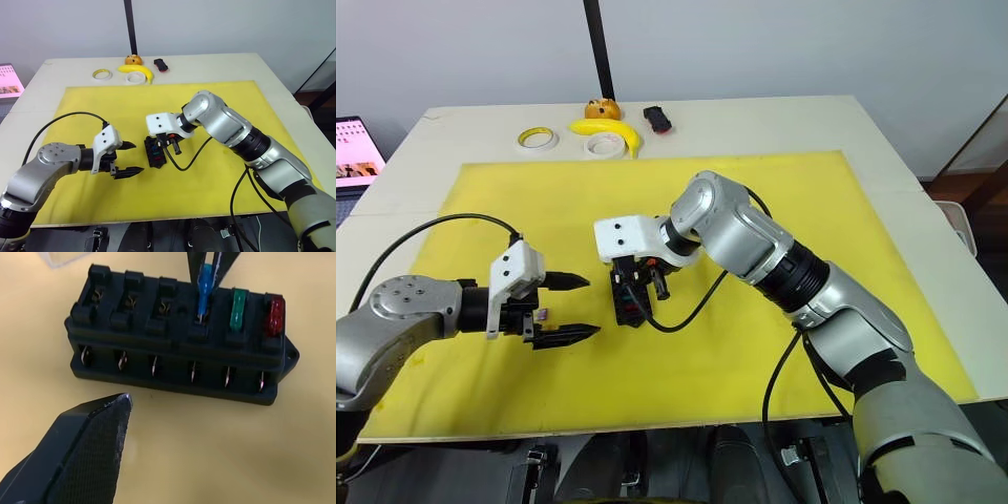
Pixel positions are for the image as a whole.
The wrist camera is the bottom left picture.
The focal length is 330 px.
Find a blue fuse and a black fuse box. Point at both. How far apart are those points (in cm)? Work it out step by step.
Blue fuse: at (204, 291), depth ≈ 12.6 cm
Black fuse box: at (180, 350), depth ≈ 13.3 cm
Gap across the image ≈ 2.4 cm
Depth gap = 13.3 - 12.6 = 0.7 cm
Total distance = √(gap across the image² + depth gap²) = √(2.4² + 0.7²) = 2.5 cm
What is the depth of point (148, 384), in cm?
14.4
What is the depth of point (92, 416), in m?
0.07
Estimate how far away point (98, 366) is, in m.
0.14
